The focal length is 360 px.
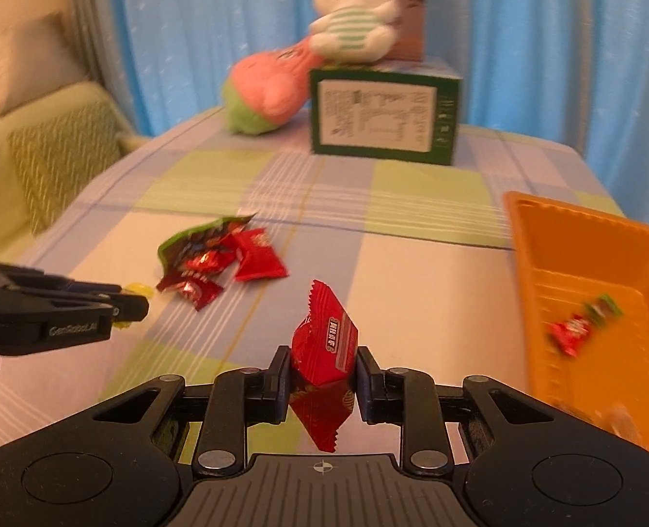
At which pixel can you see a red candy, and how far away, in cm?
(568, 333), 23.7 cm

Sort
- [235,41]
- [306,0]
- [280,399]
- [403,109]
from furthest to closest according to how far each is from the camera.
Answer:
1. [235,41]
2. [306,0]
3. [403,109]
4. [280,399]

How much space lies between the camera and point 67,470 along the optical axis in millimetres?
44

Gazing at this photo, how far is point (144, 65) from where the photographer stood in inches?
43.41

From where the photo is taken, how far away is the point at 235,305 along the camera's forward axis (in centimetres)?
29.4

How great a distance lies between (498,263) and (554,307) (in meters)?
0.07

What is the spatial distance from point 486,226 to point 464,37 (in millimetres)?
454

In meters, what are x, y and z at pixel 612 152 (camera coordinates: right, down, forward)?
(0.647, -0.252, 0.599)

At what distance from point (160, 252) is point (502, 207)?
37.8 centimetres

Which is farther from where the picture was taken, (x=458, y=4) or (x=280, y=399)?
(x=458, y=4)

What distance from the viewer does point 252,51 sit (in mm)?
855

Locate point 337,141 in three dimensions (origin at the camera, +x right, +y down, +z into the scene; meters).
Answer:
(0.019, -0.173, 0.496)

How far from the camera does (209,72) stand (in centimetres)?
100.6

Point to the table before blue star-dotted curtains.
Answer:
[493,163]

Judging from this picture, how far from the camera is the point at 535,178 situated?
46.8 centimetres

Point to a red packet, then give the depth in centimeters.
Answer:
[324, 355], 11.8 centimeters

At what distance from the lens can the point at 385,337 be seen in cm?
26.6

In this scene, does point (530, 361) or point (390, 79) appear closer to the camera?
point (530, 361)

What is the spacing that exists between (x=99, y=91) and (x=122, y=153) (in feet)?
1.00

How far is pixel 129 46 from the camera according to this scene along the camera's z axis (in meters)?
1.09
